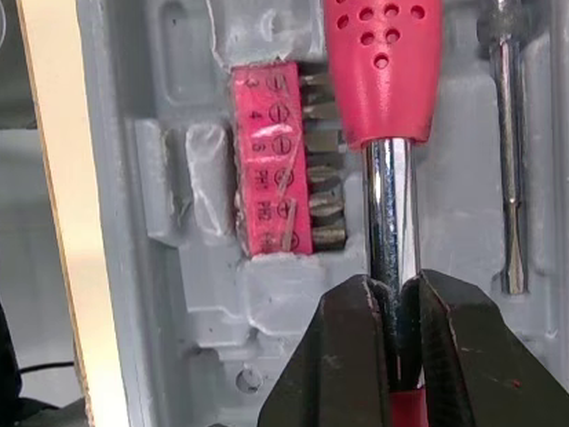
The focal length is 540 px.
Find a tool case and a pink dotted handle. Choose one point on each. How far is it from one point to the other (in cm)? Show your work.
Tool case: pixel (185, 2), depth ~ 13.8 cm
Pink dotted handle: pixel (383, 18), depth ~ 10.1 cm
Gap in the image plane ~ 5.3 cm
Depth gap = 13.8 - 10.1 = 3.7 cm
Distance = sqrt(gap in the image plane**2 + depth gap**2) = sqrt(5.3**2 + 3.7**2) = 6.5 cm
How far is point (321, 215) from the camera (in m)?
0.14
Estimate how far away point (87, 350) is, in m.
0.16
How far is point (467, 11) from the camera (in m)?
0.13
